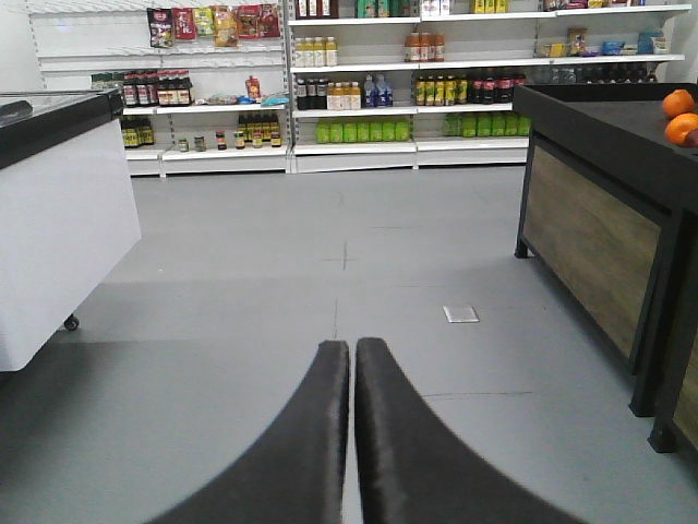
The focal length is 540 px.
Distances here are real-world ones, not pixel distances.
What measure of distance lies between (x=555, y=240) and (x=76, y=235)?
1583 millimetres

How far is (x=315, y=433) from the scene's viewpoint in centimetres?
7.9

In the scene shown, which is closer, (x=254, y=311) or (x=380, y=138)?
(x=254, y=311)

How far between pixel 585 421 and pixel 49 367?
5.306 feet

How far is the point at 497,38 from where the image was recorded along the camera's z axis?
387.5cm

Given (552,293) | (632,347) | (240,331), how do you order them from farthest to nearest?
(552,293) > (240,331) > (632,347)

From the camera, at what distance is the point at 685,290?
3.959ft

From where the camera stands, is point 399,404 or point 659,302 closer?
point 399,404

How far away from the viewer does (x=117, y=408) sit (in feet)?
5.09

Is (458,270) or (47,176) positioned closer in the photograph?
(47,176)

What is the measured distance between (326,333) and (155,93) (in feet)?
8.85

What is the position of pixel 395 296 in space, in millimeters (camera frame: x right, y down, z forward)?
(191, 202, 2120)

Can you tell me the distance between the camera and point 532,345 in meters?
1.77

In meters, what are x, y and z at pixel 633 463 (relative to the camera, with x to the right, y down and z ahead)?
(0.682, 0.520, 1.293)

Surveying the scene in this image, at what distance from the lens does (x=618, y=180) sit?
1505mm

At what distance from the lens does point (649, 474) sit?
1.26 metres

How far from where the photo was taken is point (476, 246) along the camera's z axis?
8.380ft

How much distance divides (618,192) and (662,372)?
1.586ft

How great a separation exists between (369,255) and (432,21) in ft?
7.07

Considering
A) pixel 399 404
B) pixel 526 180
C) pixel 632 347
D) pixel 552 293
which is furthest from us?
pixel 526 180

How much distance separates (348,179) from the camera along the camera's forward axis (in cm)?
368.3

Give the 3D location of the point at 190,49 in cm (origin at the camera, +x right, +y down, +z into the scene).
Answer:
(-111.8, -139.9, 387.6)

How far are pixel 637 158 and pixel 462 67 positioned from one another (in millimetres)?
2810
